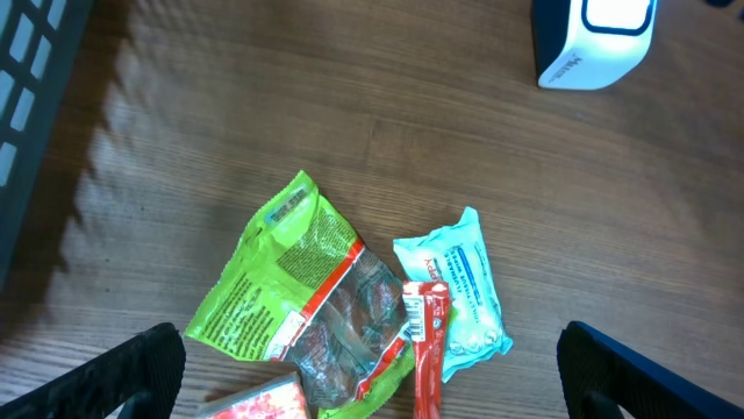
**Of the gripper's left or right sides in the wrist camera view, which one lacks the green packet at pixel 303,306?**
right

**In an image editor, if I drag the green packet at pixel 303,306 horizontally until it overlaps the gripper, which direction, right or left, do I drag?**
right

